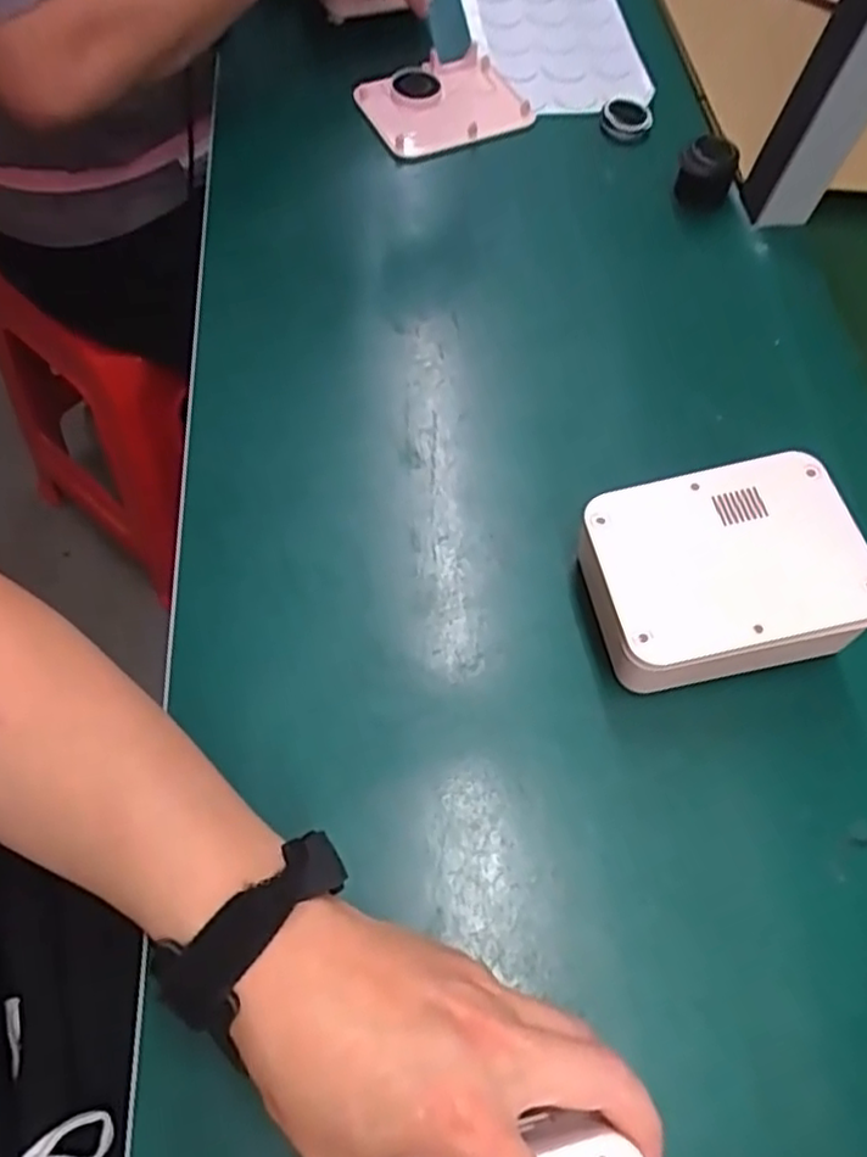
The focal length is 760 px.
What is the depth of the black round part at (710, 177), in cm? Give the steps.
Opposite edges: (718, 136), (694, 209)
True size ~ 5.7 cm
Size in the image = sqrt((718 - 694)**2 + (209 - 136)**2) = 77 px
Distance = focal length * true size / size in the image = 760 * 5.7 / 77 = 56.3 cm
